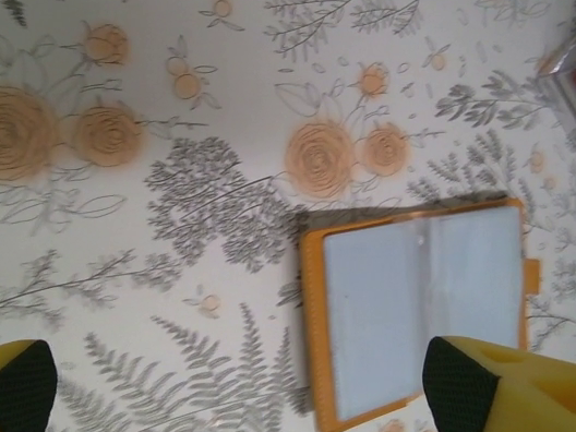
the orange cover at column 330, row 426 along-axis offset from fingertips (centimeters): 7
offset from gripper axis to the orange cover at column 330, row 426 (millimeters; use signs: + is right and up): [+48, -121]
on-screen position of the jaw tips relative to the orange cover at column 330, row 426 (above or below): above
